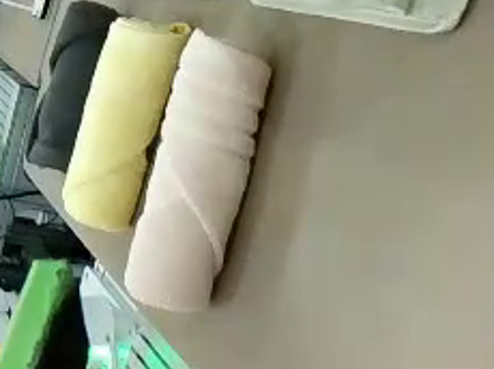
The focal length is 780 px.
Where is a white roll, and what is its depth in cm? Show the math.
Pixel: (200, 176)
Endpoints: (165, 307), (232, 47)
Size in pixels = √((232 − 165)² + (307 − 47)²) = 268 px
Physical size ≈ 20.8 cm
Depth = focal length × physical size ÷ size in pixels = 780 × 20.8 ÷ 268 = 60.5 cm
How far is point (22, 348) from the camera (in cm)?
10.9
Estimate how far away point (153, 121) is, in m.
0.764
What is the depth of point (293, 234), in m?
0.548
